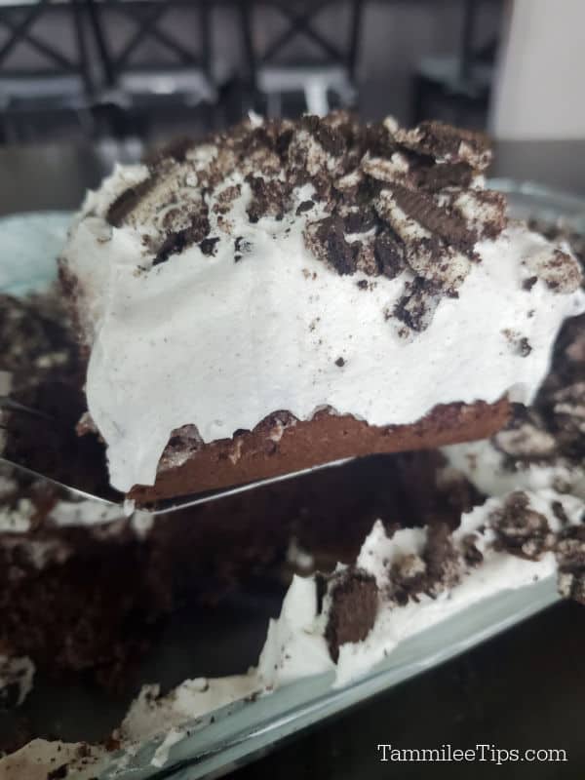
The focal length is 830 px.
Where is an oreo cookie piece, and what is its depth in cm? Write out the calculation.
Position in the image: (447, 143)
Edges: (394, 133), (490, 153)
Apparent size = √((490 − 394)² + (153 − 133)²) = 98 px
True size ≈ 1.9 cm
Distance from the camera = focal length × true size / apparent size = 830 × 1.9 / 98 = 16.1 cm
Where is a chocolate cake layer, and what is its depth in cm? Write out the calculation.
Position in the image: (314, 446)
Edges: (130, 492), (507, 410)
Apparent size = √((507 − 130)² + (492 − 410)²) = 386 px
True size ≈ 7.5 cm
Distance from the camera = focal length × true size / apparent size = 830 × 7.5 / 386 = 16.1 cm
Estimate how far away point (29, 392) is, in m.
0.175
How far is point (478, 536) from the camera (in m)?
0.154
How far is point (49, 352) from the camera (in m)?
0.190
